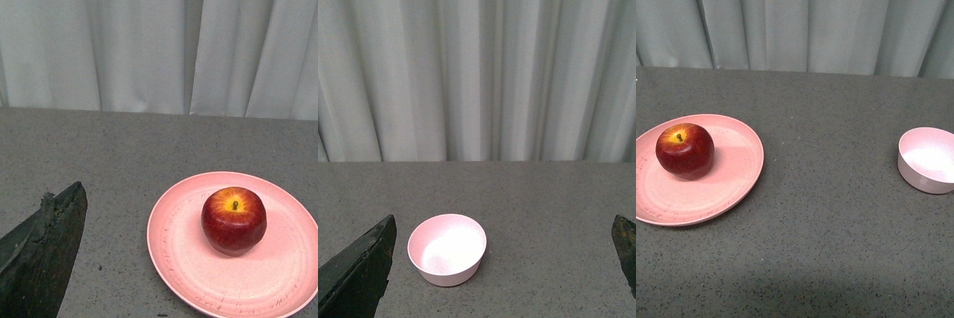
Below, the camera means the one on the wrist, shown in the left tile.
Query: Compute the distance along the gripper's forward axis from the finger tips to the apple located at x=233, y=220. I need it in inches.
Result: 7.2 in
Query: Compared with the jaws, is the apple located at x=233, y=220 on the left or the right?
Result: right
